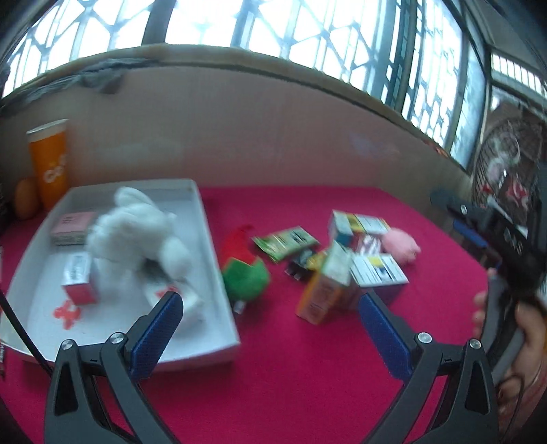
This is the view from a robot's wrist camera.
the jumbled small cartons located at 359,260 depth	22.9 cm
the shallow white tray located at 219,280 depth value	17.7 cm
the white plush toy located at 137,236 depth value	15.4 cm
the red-covered worktop located at 308,376 distance from viewpoint	15.3 cm
nearer item, pixel 327,196 vs pixel 184,219	pixel 184,219
closer to viewer pixel 207,100 vs pixel 243,164	pixel 207,100
